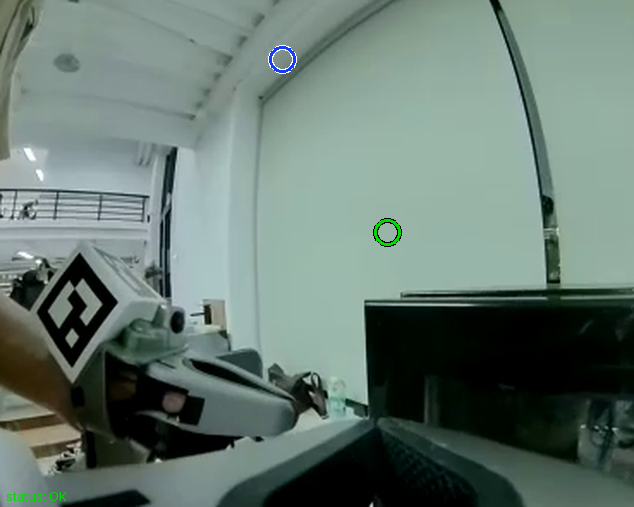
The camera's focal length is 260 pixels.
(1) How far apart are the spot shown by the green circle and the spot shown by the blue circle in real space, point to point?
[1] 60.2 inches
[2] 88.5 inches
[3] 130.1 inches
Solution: 1
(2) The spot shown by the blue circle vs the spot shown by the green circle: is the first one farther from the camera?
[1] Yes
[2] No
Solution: 1
